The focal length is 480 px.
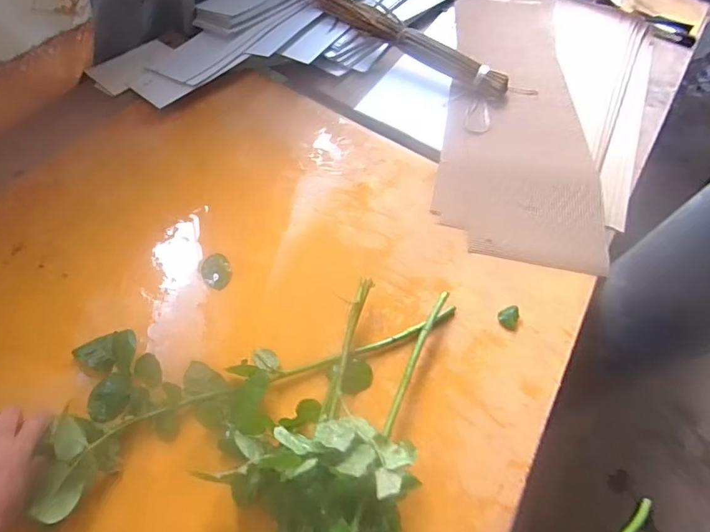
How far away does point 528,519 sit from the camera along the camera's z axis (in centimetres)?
151.7

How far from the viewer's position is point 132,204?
0.699m

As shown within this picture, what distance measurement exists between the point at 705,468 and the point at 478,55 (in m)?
1.269

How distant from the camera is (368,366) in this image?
637 millimetres

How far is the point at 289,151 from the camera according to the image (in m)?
0.828

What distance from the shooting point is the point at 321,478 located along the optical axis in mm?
522

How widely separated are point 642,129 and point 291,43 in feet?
2.236

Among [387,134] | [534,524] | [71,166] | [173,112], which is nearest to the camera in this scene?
[71,166]

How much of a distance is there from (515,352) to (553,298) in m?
0.110

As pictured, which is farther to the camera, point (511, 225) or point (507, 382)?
point (511, 225)

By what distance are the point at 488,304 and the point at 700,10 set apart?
3.422 feet

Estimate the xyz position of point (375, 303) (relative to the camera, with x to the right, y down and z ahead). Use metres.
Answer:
(0.022, 0.048, 0.693)

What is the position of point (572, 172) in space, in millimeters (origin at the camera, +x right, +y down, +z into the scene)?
(352, -164, 866)

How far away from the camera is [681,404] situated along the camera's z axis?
5.219 ft

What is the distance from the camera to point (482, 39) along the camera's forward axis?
1.060 m

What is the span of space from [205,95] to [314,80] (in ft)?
0.692

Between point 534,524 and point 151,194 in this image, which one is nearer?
point 151,194

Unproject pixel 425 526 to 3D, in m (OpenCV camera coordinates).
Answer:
(0.068, 0.276, 0.574)

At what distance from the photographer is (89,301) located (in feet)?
1.981

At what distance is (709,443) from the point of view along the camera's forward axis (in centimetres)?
155.9

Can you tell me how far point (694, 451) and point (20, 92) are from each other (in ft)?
6.086

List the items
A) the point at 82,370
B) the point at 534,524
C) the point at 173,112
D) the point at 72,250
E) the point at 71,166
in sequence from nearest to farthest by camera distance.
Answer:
the point at 82,370, the point at 72,250, the point at 71,166, the point at 173,112, the point at 534,524
